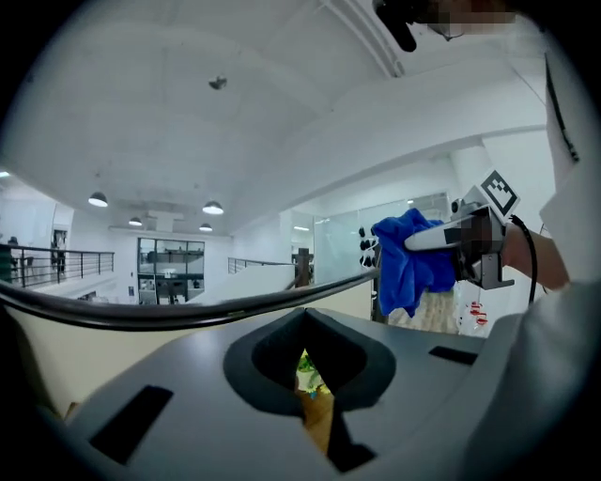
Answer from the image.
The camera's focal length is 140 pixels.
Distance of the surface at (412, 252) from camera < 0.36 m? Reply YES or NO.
YES
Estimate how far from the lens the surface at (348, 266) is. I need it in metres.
3.66 m
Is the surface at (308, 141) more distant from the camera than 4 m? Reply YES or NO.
NO
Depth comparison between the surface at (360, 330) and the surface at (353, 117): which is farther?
the surface at (353, 117)
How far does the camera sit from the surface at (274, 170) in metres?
3.09 m
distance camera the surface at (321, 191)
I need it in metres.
2.19 m
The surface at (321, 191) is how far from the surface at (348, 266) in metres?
2.31 m
